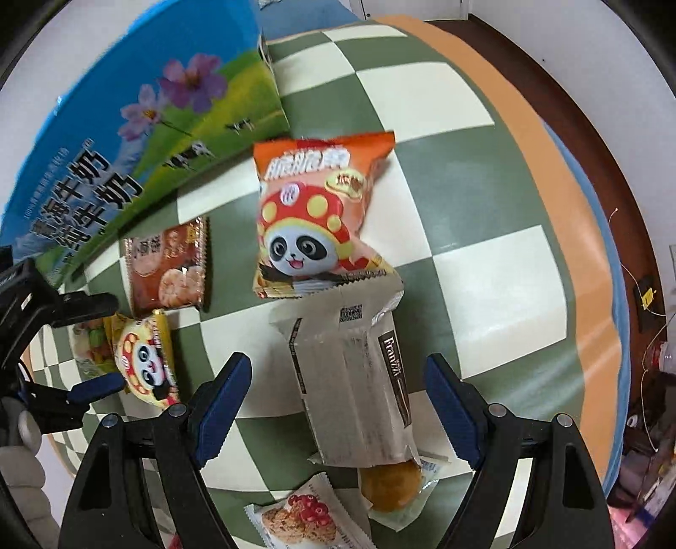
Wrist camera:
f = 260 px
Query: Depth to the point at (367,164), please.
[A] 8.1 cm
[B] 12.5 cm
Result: B
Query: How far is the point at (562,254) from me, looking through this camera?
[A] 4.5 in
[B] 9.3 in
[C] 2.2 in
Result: A
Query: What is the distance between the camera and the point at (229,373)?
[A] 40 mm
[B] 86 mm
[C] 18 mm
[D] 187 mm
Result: B
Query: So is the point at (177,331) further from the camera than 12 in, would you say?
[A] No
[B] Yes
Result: A
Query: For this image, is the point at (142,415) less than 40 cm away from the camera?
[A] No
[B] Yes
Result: B
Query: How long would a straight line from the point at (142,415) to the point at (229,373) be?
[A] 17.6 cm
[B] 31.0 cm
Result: A
